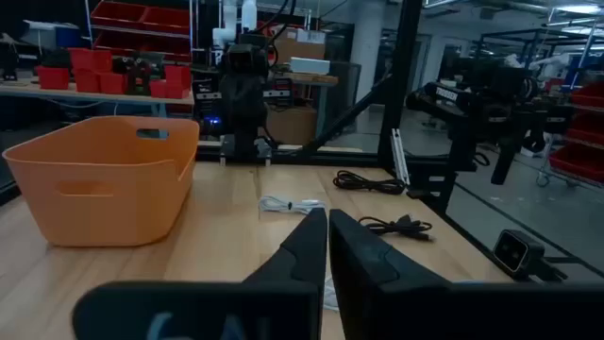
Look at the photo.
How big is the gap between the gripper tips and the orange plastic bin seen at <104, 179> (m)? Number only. 0.337
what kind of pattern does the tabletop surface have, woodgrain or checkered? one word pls Woodgrain
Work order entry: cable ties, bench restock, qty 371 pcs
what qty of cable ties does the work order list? The work order lists 371 pcs of cable ties.
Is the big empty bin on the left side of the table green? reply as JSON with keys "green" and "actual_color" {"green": false, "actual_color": "orange"}
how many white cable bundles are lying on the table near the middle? There is one white cable bundle near the middle of the table.
